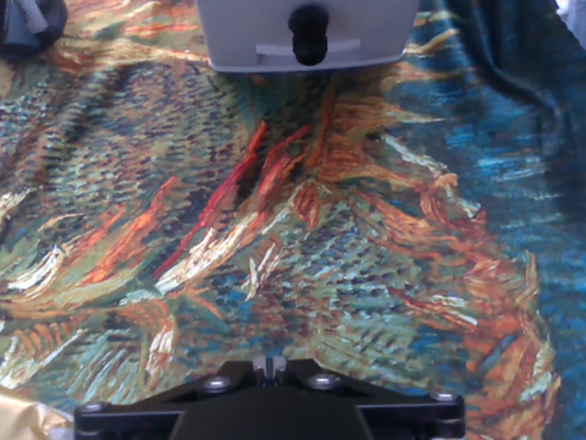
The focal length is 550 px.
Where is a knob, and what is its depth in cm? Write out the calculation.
Pixel: (309, 25)
Endpoints: (293, 34), (325, 34)
Size in pixels = 325 - 293 = 32 px
Physical size ~ 2.3 cm
Depth = focal length * physical size / size in pixels = 550 * 2.3 / 32 = 39.5 cm
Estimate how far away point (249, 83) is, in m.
0.48
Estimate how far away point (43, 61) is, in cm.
49.0
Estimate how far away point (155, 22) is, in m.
0.50
